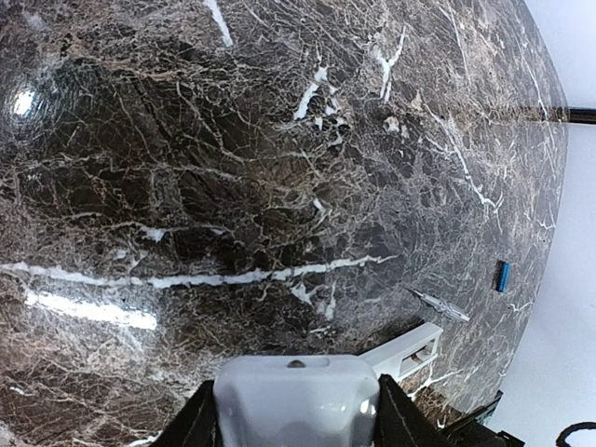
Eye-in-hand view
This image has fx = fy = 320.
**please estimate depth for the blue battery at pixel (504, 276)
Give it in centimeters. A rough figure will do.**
The blue battery at pixel (504, 276) sits about 36 centimetres away.

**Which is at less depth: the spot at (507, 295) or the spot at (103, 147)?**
That's the spot at (103, 147).

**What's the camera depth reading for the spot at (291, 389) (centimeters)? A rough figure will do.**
8 centimetres, roughly.

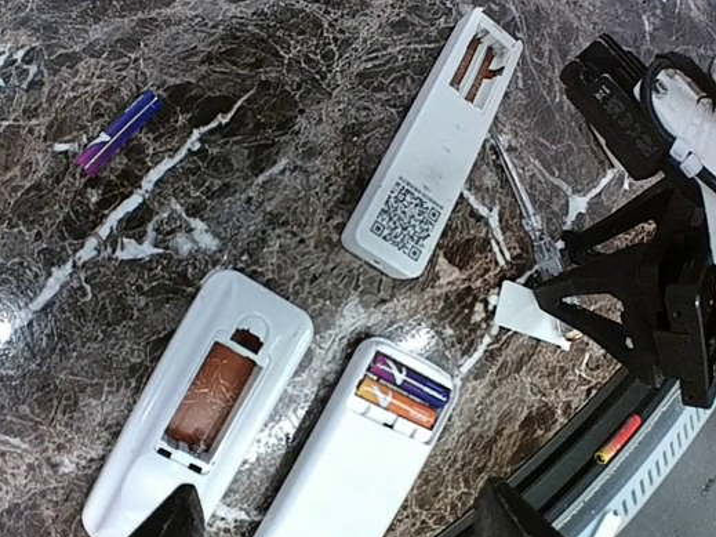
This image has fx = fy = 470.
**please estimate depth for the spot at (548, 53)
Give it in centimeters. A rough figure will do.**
The spot at (548, 53) sits about 26 centimetres away.

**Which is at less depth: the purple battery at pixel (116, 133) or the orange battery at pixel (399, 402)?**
That's the purple battery.

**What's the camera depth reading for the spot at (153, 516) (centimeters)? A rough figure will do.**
7 centimetres, roughly.

